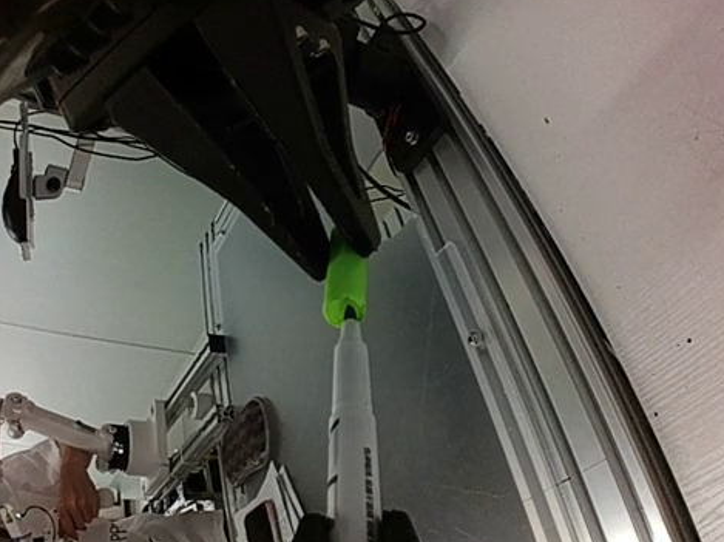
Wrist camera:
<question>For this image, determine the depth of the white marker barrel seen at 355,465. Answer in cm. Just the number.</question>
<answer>9.7</answer>
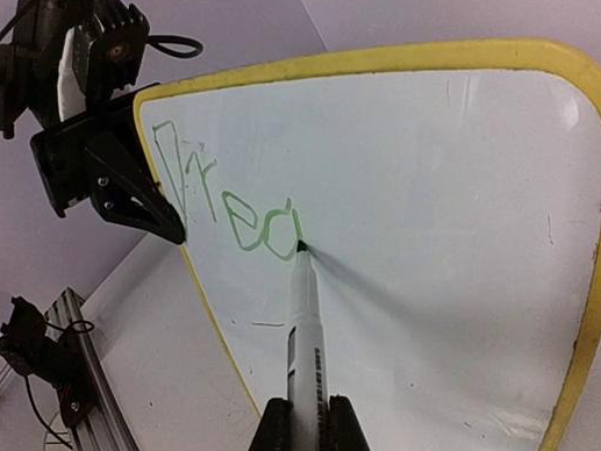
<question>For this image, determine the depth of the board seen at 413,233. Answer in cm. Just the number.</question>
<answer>10.6</answer>
